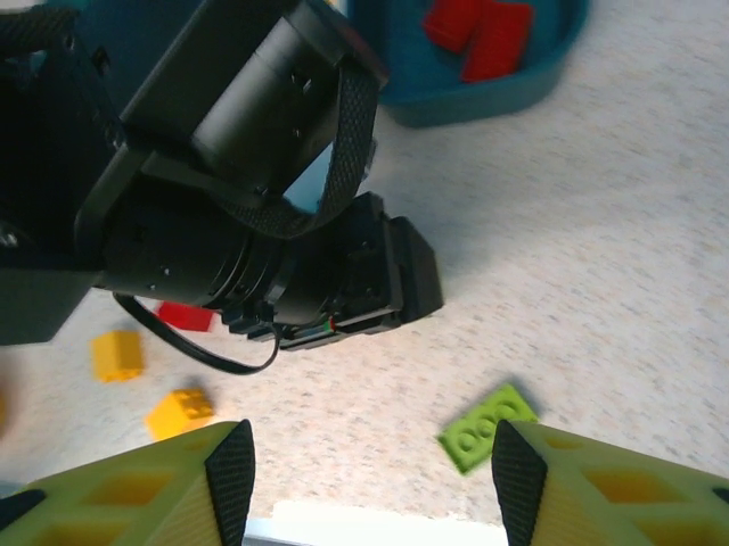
If every pixel's y is replaced by the image height minus y, which side of the green brick at 467,440 does the red lego at 194,319 land on, right or left? -> left
Starting above the green brick at 467,440, does the gripper need to move right in the image to reach the red lego at 194,319? -> no
